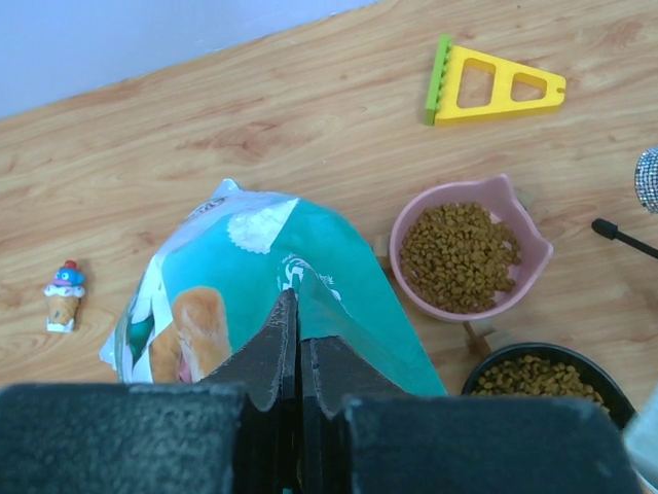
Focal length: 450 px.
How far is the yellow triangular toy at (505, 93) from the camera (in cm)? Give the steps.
Physical size: about 13.3 cm
Edge pixels: (431, 78), (560, 105)
Apparent size = sqrt((560 - 431)^2 + (105 - 78)^2) = 132 px
Depth = focal length * physical size / apparent size = 450 * 13.3 / 132 = 45.3 cm
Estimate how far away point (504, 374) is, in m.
0.369
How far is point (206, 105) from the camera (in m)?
0.559
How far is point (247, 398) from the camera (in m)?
0.035
